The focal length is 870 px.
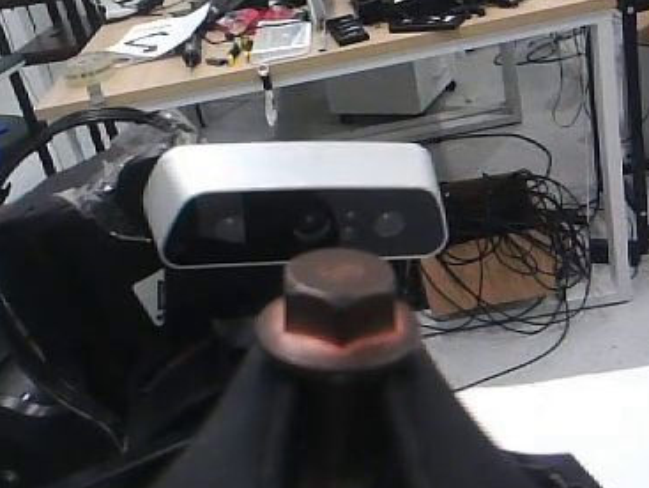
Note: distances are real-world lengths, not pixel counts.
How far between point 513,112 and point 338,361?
298.9 cm

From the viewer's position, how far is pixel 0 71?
2.361 meters

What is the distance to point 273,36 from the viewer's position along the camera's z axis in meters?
1.841

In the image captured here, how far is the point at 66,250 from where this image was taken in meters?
0.245

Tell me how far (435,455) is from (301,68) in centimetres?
167.8

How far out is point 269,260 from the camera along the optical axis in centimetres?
21.6

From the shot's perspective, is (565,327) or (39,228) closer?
(39,228)

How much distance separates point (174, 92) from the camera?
1.753 metres

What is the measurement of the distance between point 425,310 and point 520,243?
0.279 meters

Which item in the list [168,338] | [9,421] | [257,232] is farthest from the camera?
[9,421]

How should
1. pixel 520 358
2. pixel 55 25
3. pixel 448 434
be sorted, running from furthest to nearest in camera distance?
pixel 55 25 → pixel 520 358 → pixel 448 434

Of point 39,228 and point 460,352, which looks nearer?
point 39,228

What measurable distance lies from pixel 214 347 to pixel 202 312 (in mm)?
13

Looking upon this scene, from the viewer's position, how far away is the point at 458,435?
9.1 cm

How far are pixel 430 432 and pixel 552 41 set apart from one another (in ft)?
11.388

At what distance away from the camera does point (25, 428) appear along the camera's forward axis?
0.916 ft

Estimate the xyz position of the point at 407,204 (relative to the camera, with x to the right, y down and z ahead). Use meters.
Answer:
(0.020, -0.010, 0.211)

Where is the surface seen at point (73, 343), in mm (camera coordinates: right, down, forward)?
(-73, 29, 258)

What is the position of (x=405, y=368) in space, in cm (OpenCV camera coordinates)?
(1.0, 1.5, 10.4)

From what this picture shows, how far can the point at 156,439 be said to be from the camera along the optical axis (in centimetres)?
21.9

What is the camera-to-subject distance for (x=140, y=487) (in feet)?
0.680

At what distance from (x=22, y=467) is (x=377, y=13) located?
163.5 cm

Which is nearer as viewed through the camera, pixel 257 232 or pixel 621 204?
pixel 257 232
